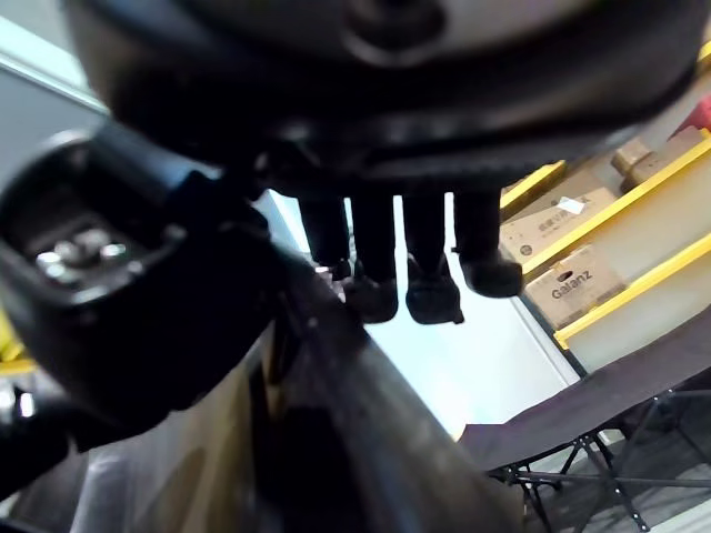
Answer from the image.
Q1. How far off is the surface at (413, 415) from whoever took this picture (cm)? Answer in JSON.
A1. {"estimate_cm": 6.4}

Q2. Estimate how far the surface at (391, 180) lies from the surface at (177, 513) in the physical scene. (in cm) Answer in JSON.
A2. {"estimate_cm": 8.4}

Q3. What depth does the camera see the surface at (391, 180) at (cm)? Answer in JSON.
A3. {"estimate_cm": 6.7}

